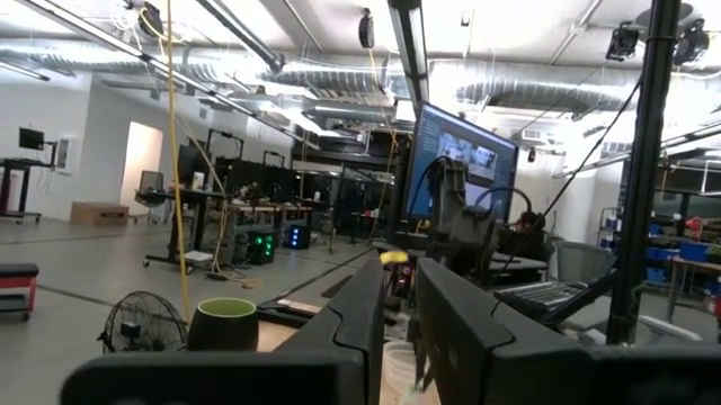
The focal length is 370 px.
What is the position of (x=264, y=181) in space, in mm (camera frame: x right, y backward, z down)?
(-1390, -5112, -345)

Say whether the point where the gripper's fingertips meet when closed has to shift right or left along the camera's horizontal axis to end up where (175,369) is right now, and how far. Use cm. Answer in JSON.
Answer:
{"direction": "left", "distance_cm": 2.8}

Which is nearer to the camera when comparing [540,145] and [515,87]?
[515,87]

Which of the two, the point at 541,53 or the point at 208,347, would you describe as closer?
the point at 208,347

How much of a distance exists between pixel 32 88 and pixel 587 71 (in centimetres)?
752.3

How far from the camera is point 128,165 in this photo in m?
5.81

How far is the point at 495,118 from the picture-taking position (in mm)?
4949

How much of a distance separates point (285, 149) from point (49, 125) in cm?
353.6

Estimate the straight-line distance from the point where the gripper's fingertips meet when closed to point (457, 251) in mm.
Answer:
394

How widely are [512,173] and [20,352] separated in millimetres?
2815

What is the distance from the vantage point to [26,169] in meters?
5.14

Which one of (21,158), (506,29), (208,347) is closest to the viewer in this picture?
(208,347)

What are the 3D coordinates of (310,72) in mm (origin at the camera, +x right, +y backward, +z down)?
(-654, -4490, -1652)

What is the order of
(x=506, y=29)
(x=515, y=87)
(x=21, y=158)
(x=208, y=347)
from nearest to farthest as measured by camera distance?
1. (x=208, y=347)
2. (x=506, y=29)
3. (x=515, y=87)
4. (x=21, y=158)

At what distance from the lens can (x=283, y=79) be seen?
4627mm

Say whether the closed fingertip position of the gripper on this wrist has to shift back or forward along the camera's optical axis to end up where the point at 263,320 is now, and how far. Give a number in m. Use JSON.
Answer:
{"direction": "forward", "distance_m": 0.705}

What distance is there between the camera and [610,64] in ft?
12.71

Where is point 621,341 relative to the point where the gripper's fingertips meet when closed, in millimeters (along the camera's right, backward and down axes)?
(463, -552, 229)

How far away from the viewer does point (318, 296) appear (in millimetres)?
3755

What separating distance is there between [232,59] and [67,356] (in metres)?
3.77

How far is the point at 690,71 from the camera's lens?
356.4cm

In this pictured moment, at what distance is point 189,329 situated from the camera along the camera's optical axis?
1.764 feet

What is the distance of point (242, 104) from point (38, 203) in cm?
336.8

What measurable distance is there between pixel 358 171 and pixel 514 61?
2.73 meters

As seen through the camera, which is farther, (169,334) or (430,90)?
(430,90)

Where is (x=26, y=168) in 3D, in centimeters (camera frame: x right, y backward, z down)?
(-479.2, -513.1, -54.3)

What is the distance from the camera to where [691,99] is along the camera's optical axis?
11.943 ft
